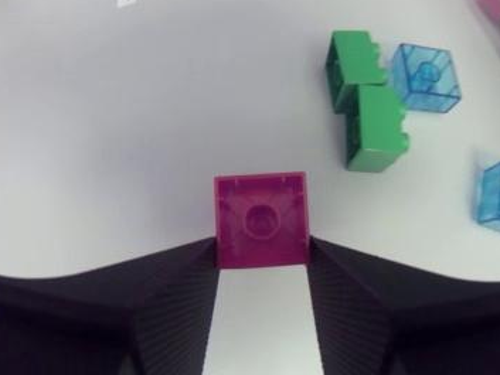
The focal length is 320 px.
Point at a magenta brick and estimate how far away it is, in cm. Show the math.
Location: (262, 221)
Endpoints: (258, 175), (263, 266)
Size in the image = √((263 − 258)² + (266 − 175)²) = 91 px
True size ≈ 3.1 cm
Depth = focal length × true size / size in the image = 320 × 3.1 / 91 = 10.9 cm
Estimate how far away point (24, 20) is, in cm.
20.3
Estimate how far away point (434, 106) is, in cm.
15.6
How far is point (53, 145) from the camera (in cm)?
16.5
